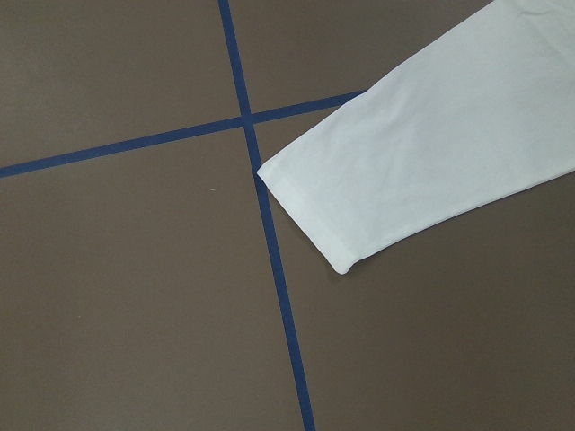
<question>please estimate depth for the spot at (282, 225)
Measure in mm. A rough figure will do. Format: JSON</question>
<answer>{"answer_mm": 399}</answer>
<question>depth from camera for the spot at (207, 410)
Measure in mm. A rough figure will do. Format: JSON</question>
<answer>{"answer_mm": 387}</answer>
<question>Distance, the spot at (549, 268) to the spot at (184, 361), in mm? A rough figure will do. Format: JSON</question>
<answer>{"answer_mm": 351}</answer>
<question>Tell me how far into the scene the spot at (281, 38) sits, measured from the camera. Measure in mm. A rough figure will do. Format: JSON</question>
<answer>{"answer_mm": 406}</answer>
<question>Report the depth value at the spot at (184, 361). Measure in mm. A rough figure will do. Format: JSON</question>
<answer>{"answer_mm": 394}</answer>
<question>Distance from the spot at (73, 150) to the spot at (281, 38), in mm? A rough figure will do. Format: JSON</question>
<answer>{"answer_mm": 231}</answer>
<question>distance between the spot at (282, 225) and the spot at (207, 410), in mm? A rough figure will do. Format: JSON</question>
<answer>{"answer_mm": 185}</answer>
